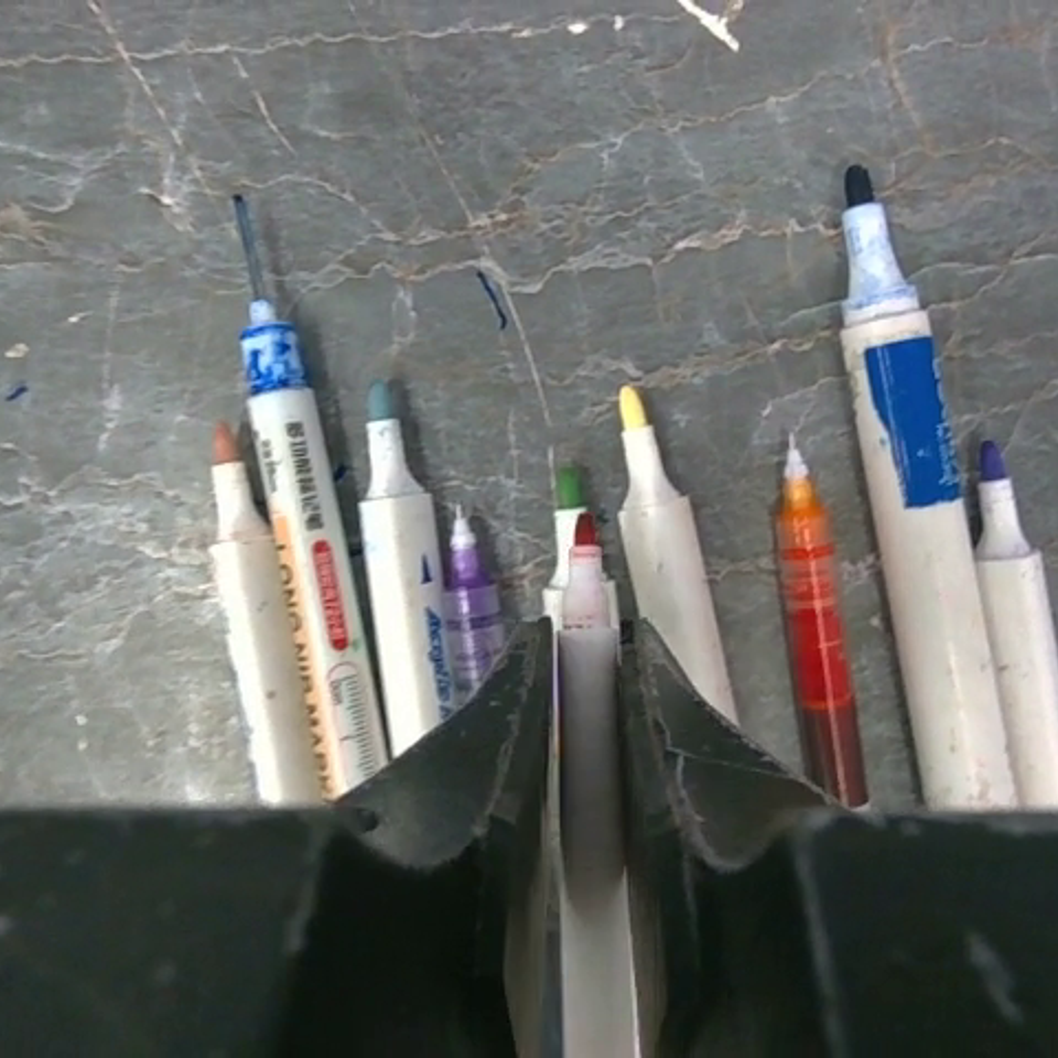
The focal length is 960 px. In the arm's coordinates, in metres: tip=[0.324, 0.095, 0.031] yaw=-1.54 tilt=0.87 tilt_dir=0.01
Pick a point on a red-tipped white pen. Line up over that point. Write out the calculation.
Red-tipped white pen: pixel (587, 578)
Spot straight below the gripper: (588, 639)
Error right in the picture ≈ -0.001 m
Error up in the picture ≈ 0.009 m
Picture right, in the arm's axes = (cos(yaw), sin(yaw)) = (cos(-1.54), sin(-1.54)) = (0.031, -1.000)
Picture up, in the arm's axes = (-sin(yaw), cos(yaw)) = (1.000, 0.031)
Move = error right × picture right + error up × picture up = -0.001 × (0.031, -1.000) + 0.009 × (1.000, 0.031) = (0.009, 0.001) m
New position = tip + move = (0.324, 0.095) + (0.009, 0.001) = (0.333, 0.096) m
Distance to move = √(0.009² + 0.001²) = 0.009 m
Lined up before moving (within 0.02 m)? 0.009 < 0.02, so yes
